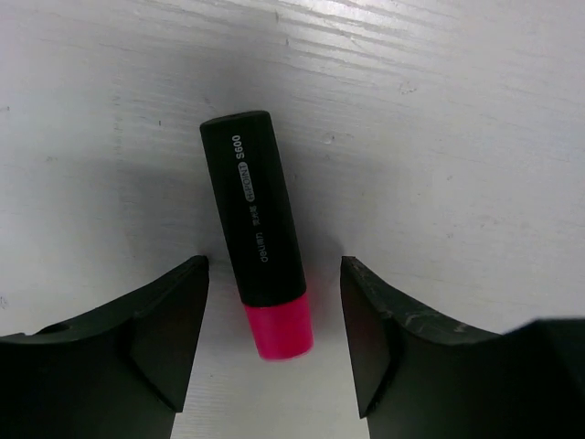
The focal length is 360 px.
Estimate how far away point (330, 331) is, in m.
0.175
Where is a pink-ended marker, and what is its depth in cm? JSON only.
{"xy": [256, 228], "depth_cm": 13.1}
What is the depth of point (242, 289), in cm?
14.4
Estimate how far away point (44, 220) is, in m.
0.137
